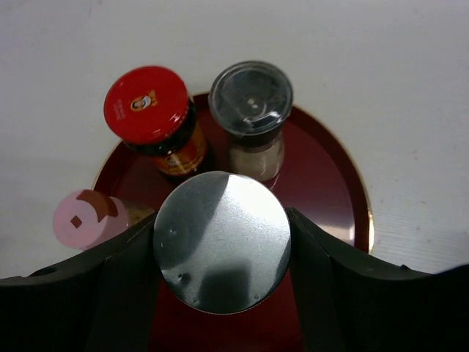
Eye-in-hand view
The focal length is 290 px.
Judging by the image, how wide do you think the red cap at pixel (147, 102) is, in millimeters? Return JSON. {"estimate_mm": 64}
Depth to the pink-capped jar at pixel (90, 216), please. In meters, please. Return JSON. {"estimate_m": 0.221}
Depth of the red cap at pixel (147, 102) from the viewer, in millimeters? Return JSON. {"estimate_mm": 215}
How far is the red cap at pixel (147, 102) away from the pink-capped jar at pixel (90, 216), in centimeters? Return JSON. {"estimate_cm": 9.8}
